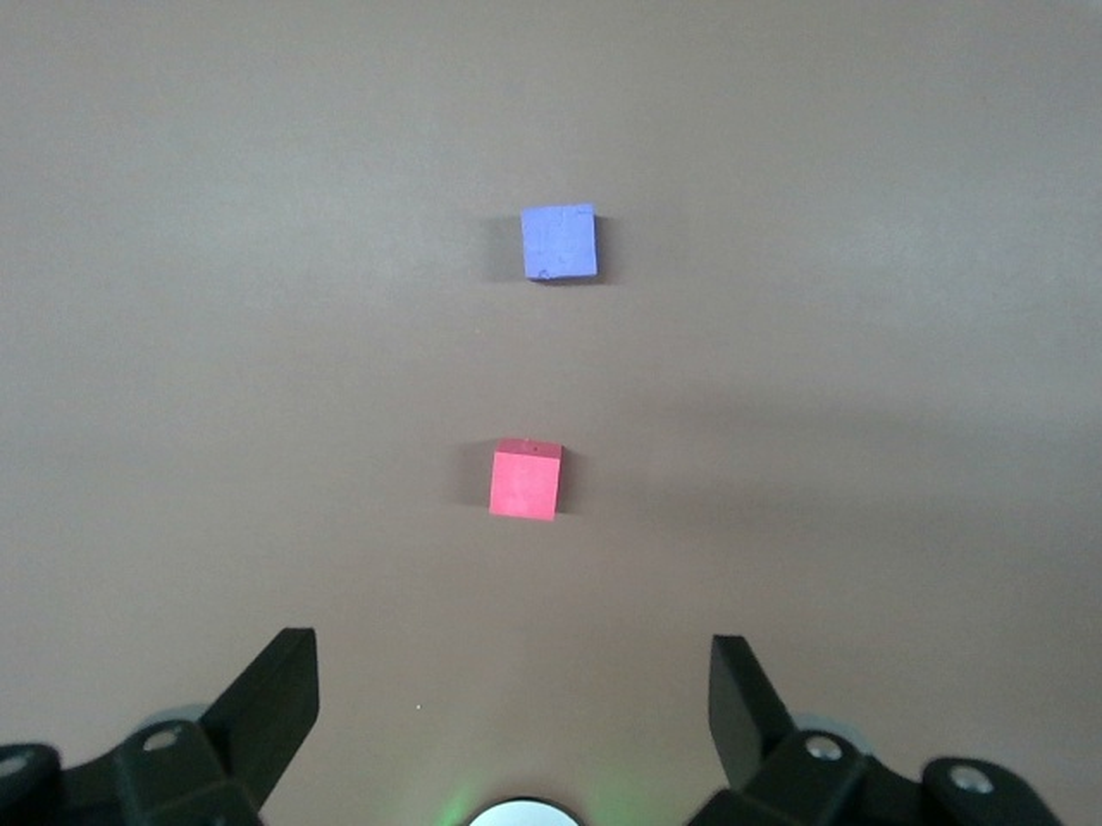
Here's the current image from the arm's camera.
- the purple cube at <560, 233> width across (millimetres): 60
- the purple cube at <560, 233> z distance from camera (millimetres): 570
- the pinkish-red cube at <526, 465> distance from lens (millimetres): 606
